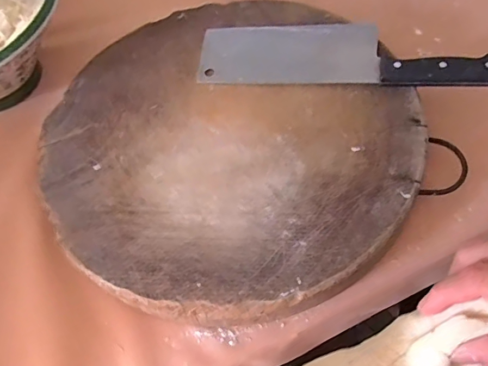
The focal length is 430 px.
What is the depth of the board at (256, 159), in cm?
41.9
